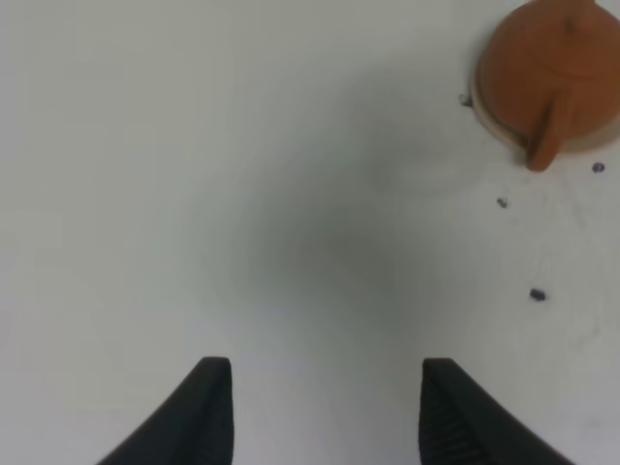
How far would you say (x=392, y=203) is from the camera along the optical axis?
38.2 centimetres

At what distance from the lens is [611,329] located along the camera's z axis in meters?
0.328

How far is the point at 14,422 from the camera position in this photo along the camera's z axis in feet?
1.162

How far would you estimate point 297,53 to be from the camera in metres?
0.447

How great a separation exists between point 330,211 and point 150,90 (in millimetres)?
171

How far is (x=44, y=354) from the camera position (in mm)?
367

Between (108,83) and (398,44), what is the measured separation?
0.720 feet

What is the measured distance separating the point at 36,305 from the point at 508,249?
0.297 m

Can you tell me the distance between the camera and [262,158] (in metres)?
0.403

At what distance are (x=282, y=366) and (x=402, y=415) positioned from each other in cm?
7.2

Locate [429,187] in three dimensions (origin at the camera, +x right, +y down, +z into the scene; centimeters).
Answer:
(8.0, -2.7, 38.7)

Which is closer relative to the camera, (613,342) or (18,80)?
(613,342)

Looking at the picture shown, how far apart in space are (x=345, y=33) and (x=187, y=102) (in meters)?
0.130

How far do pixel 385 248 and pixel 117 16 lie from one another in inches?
11.59

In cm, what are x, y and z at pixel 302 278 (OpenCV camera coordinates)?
(-0.3, 3.1, 36.4)

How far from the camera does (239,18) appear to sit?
0.467 meters

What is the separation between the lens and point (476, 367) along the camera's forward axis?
1.086 ft

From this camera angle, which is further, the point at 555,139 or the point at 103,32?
the point at 103,32

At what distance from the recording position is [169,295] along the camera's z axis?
1.213ft

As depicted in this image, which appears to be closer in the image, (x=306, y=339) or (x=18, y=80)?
(x=306, y=339)

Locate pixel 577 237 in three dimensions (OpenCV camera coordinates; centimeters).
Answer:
(16.0, 0.5, 35.2)
